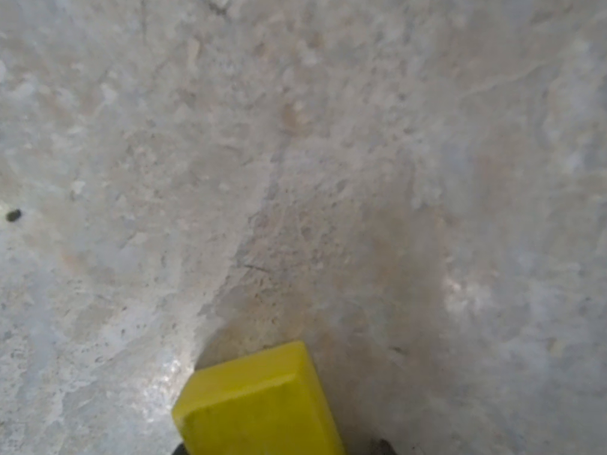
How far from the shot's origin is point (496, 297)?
3.44 inches

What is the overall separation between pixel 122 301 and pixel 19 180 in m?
0.03

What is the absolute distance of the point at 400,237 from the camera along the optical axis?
8.6cm

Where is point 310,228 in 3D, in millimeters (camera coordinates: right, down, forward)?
(1, 0, 86)

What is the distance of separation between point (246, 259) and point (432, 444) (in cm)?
6.0

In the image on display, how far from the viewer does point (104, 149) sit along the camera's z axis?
0.278ft

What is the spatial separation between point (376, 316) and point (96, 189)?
6.7cm

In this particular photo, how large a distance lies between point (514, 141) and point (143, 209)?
0.253ft

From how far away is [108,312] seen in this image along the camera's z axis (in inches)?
3.70

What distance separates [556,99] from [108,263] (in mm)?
98

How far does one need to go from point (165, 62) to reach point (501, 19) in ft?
0.21

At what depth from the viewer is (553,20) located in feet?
0.25

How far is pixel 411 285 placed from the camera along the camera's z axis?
8.8 cm

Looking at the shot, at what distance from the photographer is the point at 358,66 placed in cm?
7.9

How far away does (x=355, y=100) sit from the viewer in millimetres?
80

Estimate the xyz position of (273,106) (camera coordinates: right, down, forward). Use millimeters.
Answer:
(-6, -23, 81)

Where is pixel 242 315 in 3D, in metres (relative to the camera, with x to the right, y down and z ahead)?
(-0.014, 0.019, 0.092)

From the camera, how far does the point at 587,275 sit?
0.280 feet
